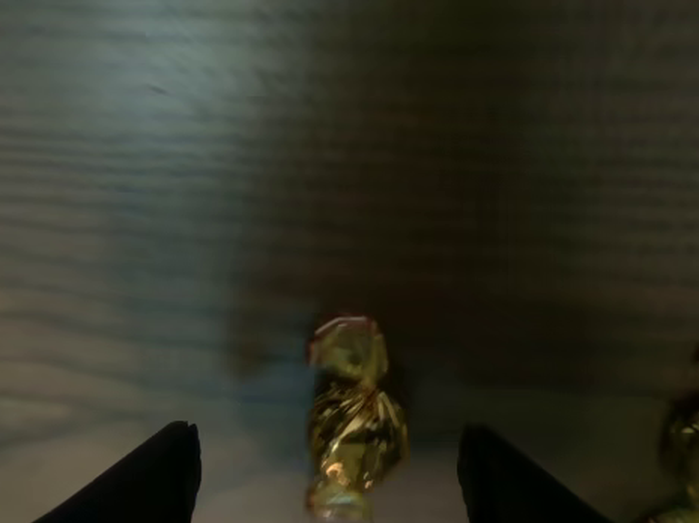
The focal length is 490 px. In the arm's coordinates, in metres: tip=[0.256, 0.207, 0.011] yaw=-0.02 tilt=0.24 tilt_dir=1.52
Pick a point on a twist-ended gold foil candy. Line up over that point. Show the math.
Twist-ended gold foil candy: pixel (351, 429)
Where the gripper would land: (342, 407)
Error right in the picture: about 0.002 m
Error up in the picture: about -0.005 m
Picture right, in the arm's axes = (cos(yaw), sin(yaw)) = (cos(-0.02), sin(-0.02)) = (1.000, -0.020)
Picture up, in the arm's axes = (-sin(yaw), cos(yaw)) = (0.020, 1.000)
Move = error right * picture right + error up * picture up = 0.002 * (1.000, -0.020) + (-0.005) * (0.020, 1.000) = (0.002, -0.005) m
Target = tip + move = (0.256, 0.207) + (0.002, -0.005) = (0.258, 0.202) m
Length of the move = sqrt(0.002^2 + (-0.005)^2) = 0.005 m
Lined up before moving (within 0.02 m)? 0.005 < 0.02, so yes
